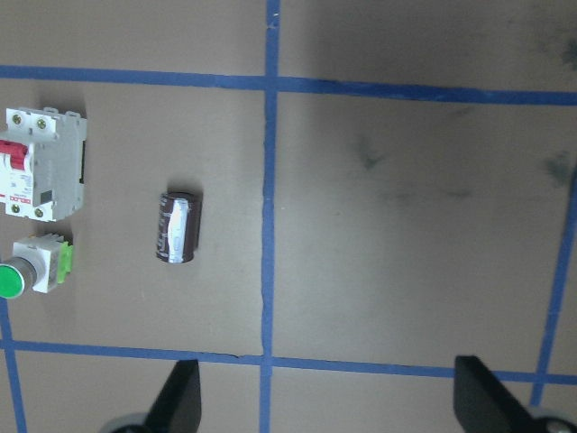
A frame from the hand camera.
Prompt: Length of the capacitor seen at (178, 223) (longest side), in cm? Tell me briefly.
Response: Best guess, 5.5 centimetres.

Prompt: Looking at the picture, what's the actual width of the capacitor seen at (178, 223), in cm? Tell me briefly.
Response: It measures about 3.0 centimetres.

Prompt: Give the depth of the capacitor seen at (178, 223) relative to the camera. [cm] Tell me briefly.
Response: It's roughly 31.7 centimetres from the lens.

